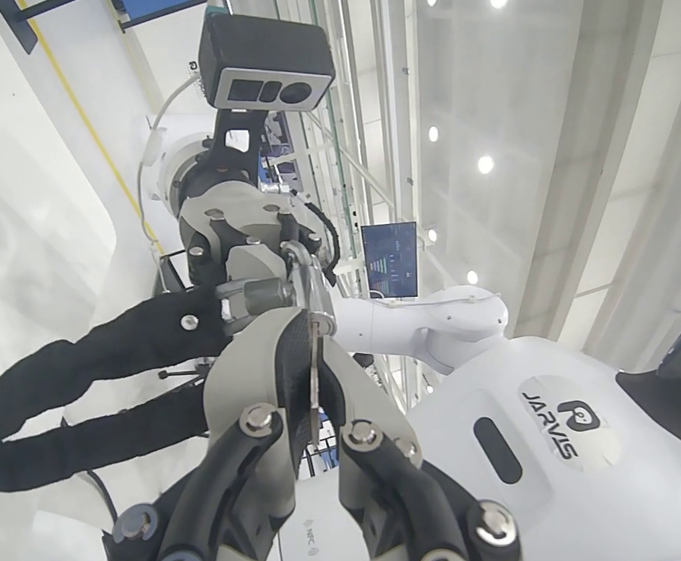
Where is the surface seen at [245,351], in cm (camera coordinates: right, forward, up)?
(-2.8, 10.5, -2.1)

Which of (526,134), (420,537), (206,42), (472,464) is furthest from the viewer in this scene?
(526,134)

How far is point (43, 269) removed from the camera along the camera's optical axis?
365 mm

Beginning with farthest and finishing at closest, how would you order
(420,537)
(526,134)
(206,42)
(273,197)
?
(526,134) → (273,197) → (206,42) → (420,537)

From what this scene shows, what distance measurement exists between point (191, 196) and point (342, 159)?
643.1 centimetres

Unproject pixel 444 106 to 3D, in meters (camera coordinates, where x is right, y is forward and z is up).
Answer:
(1.361, 5.197, 2.281)

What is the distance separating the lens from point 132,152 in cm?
319.9

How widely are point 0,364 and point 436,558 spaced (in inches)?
14.35

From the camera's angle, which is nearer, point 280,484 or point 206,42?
point 280,484

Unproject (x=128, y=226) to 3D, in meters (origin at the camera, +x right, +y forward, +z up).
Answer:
(-1.535, 2.588, 0.401)

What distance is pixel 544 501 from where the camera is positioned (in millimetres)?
286

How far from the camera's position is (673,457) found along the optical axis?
0.30 m

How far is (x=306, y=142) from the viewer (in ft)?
20.15

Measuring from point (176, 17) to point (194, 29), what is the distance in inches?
7.68

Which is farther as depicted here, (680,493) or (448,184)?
(448,184)

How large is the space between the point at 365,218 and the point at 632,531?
6374 mm

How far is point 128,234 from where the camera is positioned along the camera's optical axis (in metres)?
2.51

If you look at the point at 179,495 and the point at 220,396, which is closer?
the point at 179,495

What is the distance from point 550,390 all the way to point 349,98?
6.39 metres

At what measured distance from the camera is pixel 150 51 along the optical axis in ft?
13.05

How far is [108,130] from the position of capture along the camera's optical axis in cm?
281.1

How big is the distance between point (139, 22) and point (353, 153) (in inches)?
139.24

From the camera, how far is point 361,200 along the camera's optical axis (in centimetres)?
650.7
